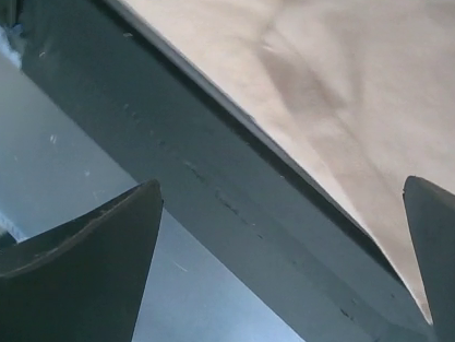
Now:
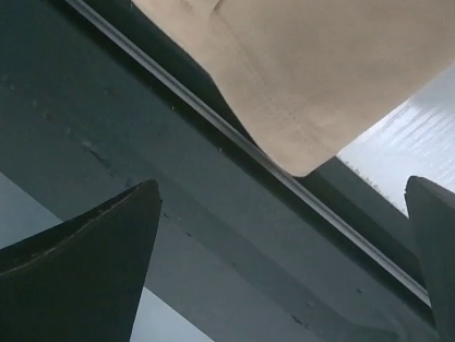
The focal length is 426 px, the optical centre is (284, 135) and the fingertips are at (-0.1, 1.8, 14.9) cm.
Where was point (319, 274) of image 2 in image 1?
[359, 278]
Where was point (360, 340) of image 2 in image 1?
[395, 336]
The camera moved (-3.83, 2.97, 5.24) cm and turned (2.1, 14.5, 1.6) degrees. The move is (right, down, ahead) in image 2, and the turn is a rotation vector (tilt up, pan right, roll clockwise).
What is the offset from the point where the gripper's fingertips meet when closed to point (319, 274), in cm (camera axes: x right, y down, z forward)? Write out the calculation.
Same point in image 1: (359, 278)
Lens distortion: small
With the camera's turn undone = (359, 278) rotated by (-2.1, -14.5, -1.6) degrees = (255, 293)
Shift in x = 255 - 319 = -64 px
Pixels from centre = 255 - 284 = -29 px
Depth = (focal length * move right - pixels from centre * move ahead) / shift = (426 * (-3.83) - (-29) * 5.24) / (-64) = (-1631.58 - (-151.96)) / (-64) = -1479.62 / (-64) = 23.1 cm
Right of the camera = (x - centre x) * depth / focal length = (319 - 284) * 23.1 / 426 = 1.9 cm
Down from the camera = (y - centre y) * depth / focal length = (274 - 135) * 23.1 / 426 = 7.5 cm
From the fingertips = (right, down, depth) - fingertips = (1.9, 7.5, 23.1) - (-0.1, 1.8, 14.9) = (2.0, 5.7, 8.2) cm
If I closed now, would that point be between the fingertips? no
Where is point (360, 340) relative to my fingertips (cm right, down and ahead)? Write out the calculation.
Same point in image 1: (395, 336)
Lens distortion: small
With the camera's turn undone = (395, 336) rotated by (-2.1, -14.5, -1.6) degrees = (291, 346)
Shift in x = 291 - 360 = -69 px
Pixels from centre = 291 - 284 = 7 px
Depth = (focal length * move right - pixels from centre * move ahead) / shift = (426 * (-3.83) - 7 * 5.24) / (-69) = (-1631.58 - 36.68) / (-69) = -1668.26 / (-69) = 24.2 cm
Right of the camera = (x - centre x) * depth / focal length = (360 - 284) * 24.2 / 426 = 4.3 cm
Down from the camera = (y - centre y) * depth / focal length = (340 - 135) * 24.2 / 426 = 11.6 cm
From the fingertips = (right, down, depth) - fingertips = (4.3, 11.6, 24.2) - (-0.1, 1.8, 14.9) = (4.4, 9.8, 9.3) cm
If I closed now, would that point be between the fingertips? no
